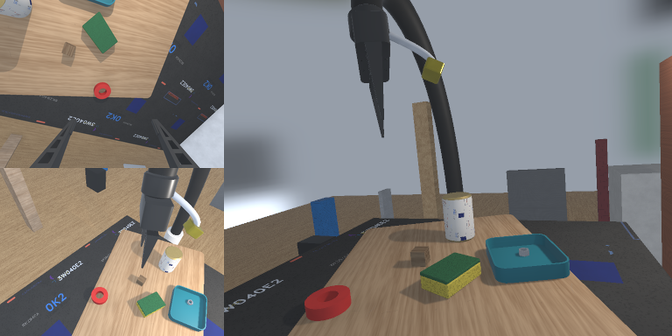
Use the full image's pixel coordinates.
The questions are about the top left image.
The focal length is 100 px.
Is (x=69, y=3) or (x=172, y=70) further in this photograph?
(x=172, y=70)

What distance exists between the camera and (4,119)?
120.8 cm

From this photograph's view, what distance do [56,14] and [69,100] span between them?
286mm

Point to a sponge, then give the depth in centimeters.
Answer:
[100,32], 30.0 centimeters

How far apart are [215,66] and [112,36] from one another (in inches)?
22.74

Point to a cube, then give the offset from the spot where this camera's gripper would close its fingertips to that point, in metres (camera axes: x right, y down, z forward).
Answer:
[68,49], offset (-0.128, -0.145, 0.175)

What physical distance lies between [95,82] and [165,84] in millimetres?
343

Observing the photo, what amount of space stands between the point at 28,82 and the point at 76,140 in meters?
1.630

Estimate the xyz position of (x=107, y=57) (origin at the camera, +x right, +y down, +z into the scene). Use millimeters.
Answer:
(-16, -93, 369)

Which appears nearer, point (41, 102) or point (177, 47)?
point (41, 102)

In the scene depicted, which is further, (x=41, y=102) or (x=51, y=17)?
(x=41, y=102)

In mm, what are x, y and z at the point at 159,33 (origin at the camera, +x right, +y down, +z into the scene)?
(174, -186, 377)

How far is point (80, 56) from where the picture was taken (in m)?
0.344

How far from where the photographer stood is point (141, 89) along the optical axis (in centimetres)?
47.3

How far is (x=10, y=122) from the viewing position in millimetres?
1242

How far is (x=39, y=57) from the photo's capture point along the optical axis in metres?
0.316

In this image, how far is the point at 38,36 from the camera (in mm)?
292

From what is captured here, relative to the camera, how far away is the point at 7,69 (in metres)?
0.308

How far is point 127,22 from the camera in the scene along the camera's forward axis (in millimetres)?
333
